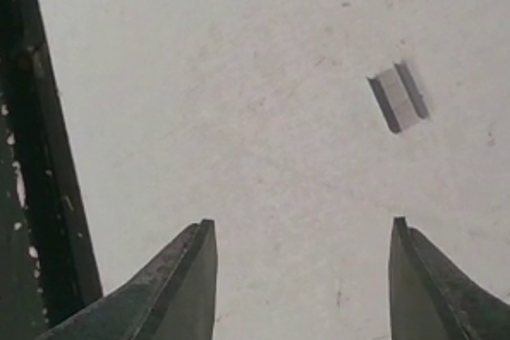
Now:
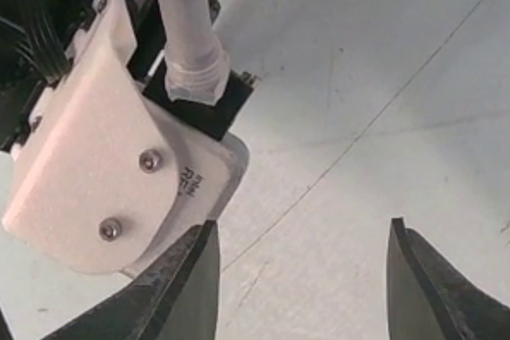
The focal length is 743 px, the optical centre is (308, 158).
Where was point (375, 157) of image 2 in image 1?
out of view
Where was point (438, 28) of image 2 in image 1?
out of view
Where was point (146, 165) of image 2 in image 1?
out of view
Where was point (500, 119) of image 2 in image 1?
out of view
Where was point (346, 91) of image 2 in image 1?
out of view
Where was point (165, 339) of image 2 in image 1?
on the gripper
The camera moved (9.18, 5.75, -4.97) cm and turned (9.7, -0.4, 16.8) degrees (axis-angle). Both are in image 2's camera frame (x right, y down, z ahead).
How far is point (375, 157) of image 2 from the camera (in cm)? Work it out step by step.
Match in image 1: out of view, so can't triangulate
Depth by eye ~ 29.5 cm
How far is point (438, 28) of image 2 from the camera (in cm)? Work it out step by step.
Match in image 1: out of view, so can't triangulate
Depth by eye ~ 29.0 cm
